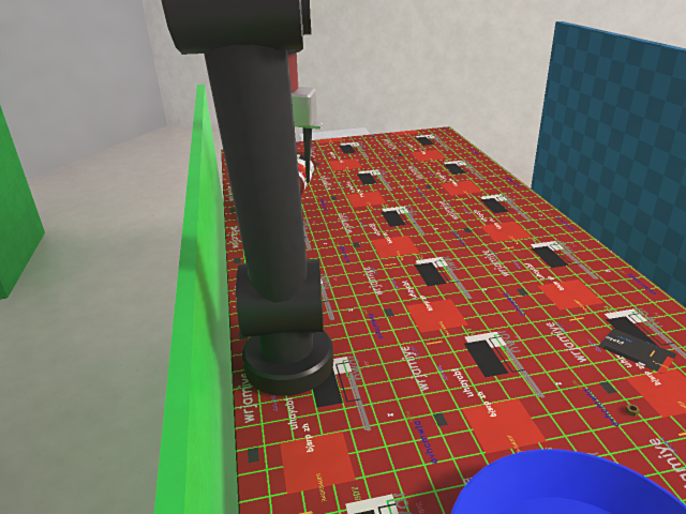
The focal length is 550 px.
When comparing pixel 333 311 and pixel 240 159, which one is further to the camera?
pixel 333 311

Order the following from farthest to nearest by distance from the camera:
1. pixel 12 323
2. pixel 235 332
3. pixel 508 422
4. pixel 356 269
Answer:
pixel 12 323 → pixel 356 269 → pixel 235 332 → pixel 508 422

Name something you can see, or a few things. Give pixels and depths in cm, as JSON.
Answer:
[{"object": "card", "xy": [638, 350], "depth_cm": 75.7}]

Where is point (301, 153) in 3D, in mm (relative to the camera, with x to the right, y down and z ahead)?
(-87, -218, 1149)

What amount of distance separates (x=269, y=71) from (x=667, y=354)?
25.60 inches

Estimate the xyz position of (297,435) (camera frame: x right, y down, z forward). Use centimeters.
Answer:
(-5.4, 21.3, 65.0)

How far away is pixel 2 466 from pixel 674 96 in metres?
1.835

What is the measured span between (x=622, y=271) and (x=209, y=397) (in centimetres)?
72.0

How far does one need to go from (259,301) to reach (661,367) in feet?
1.762

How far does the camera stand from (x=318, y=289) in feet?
2.149

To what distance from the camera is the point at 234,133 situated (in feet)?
1.631

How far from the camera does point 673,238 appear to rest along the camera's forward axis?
1.257 meters

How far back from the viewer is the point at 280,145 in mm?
513

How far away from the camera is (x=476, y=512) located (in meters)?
0.531

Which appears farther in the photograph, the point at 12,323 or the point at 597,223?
the point at 12,323

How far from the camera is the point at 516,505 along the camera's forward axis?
55.6 cm

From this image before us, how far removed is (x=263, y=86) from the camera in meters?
0.466

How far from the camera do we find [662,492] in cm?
51.9
